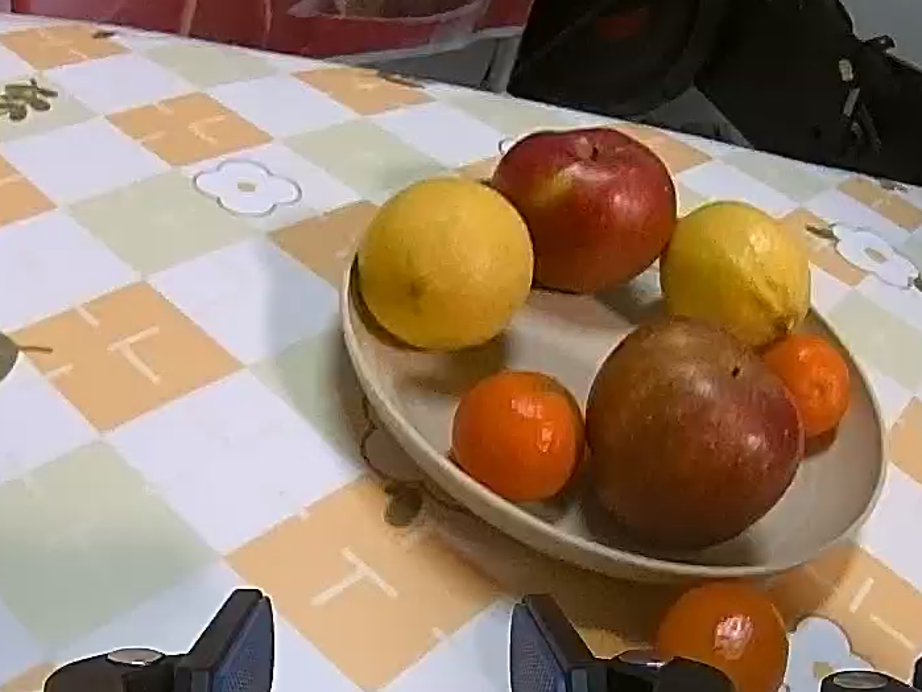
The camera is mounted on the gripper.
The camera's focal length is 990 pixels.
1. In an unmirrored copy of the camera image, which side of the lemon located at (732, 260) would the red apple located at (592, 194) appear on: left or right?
left
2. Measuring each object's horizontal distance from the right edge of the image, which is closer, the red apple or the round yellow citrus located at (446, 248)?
the red apple
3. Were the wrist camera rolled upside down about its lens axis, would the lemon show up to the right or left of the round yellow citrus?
left
